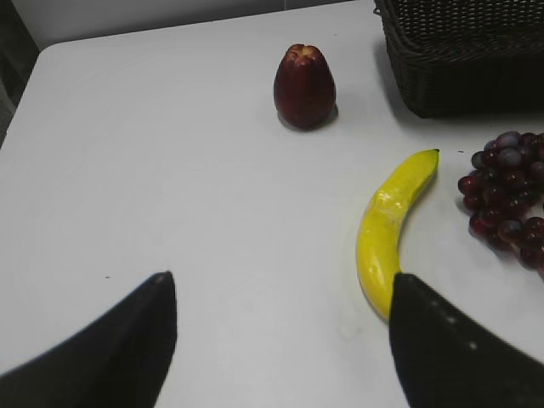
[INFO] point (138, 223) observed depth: 41.0 centimetres
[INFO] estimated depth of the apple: 43.3 centimetres
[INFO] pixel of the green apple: Not found
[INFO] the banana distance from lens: 35.2 centimetres
